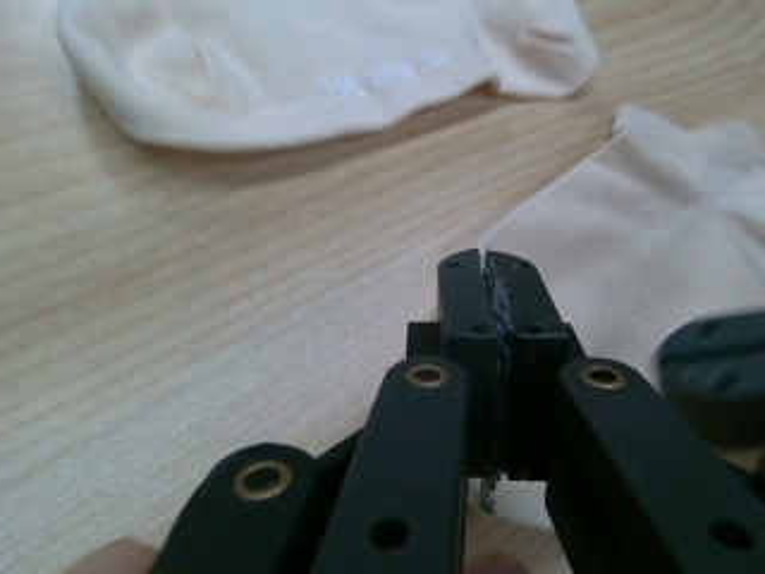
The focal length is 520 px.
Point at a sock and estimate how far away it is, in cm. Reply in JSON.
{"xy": [221, 75], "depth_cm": 15.0}
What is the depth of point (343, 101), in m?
0.159
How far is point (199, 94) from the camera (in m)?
0.144
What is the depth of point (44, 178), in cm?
11.8
